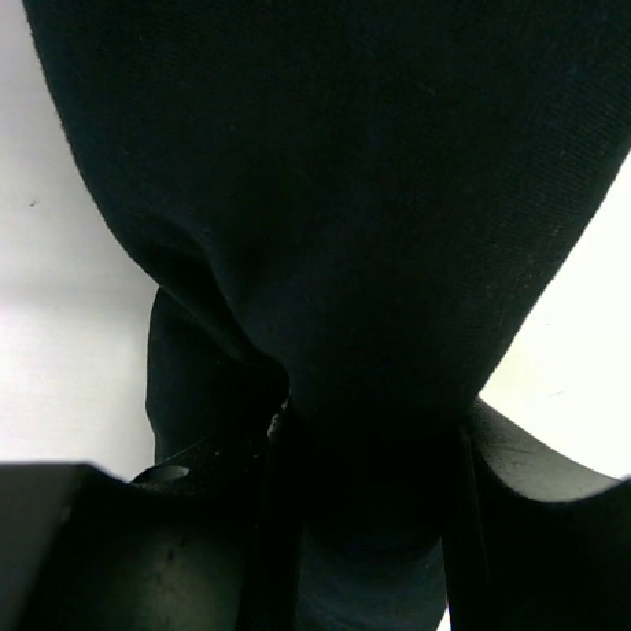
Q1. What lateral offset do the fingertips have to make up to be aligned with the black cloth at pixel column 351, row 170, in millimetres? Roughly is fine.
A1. left: 2

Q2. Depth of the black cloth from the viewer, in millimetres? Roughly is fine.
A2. 75

